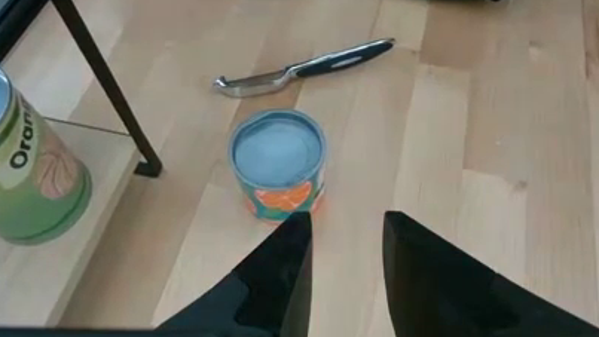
What's the distance from my viewpoint to pixel (251, 165)? Measure in centimeters. Leave out the unit.
31.9
Which is closer: pixel (116, 267), pixel (442, 66)?
pixel (116, 267)
Is pixel (460, 266) nearer to the point the photo was taken from than pixel (519, 171)? Reply YES or NO.
YES
Distance from camera to pixel (501, 18) minus distance to pixel (595, 269): what is it? Measure in centimeters. Leave out the unit.
12.0
What is the direct line distance between pixel (501, 18) and pixel (442, 66)? Measure in centimeters. Leave out the unit.
8.6
